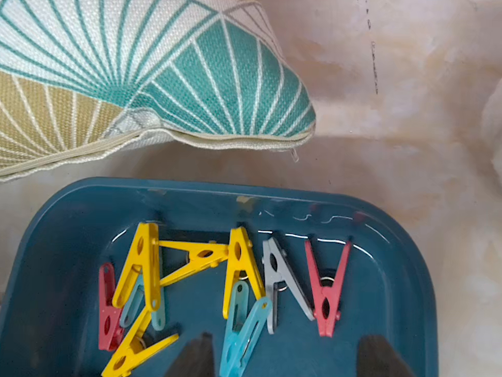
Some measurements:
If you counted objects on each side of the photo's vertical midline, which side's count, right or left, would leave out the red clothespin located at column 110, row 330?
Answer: Right
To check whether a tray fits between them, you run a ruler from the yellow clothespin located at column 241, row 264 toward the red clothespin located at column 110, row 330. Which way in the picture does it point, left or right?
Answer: Left
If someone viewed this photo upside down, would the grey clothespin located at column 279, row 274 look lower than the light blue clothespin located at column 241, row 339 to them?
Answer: Yes
